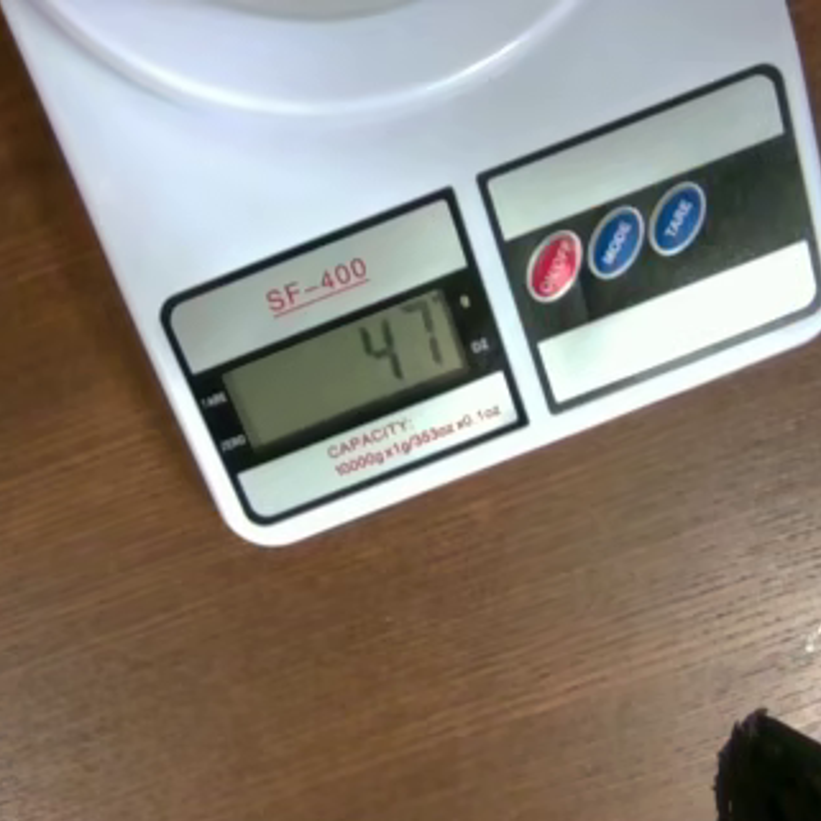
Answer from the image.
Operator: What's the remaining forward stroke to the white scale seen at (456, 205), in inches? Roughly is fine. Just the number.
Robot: 4
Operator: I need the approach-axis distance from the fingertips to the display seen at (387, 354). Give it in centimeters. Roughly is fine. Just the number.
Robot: 11
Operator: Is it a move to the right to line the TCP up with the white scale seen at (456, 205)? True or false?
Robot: true
